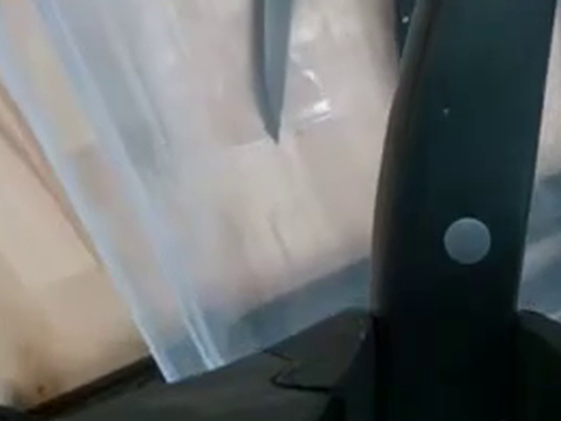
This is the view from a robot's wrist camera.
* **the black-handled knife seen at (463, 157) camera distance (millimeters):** 95
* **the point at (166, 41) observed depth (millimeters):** 279
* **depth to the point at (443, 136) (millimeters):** 96
